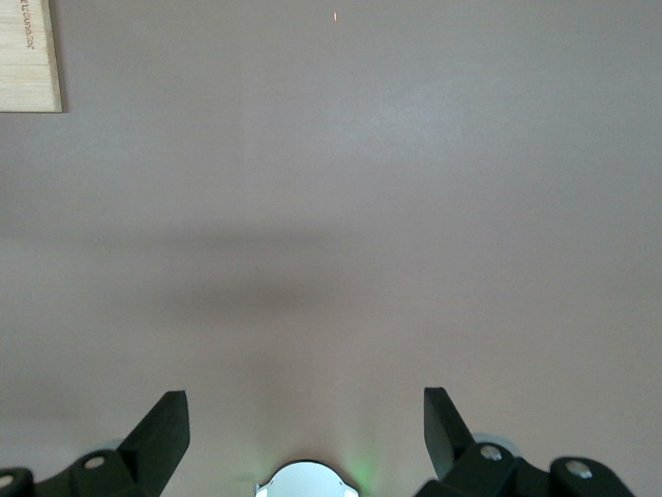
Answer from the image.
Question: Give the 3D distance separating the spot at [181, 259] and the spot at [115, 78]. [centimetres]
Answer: 29.0 centimetres.

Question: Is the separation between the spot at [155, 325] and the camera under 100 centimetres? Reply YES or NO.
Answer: YES.

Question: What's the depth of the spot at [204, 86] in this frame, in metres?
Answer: 0.595 metres.

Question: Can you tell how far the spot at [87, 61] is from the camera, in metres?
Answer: 0.590 metres.

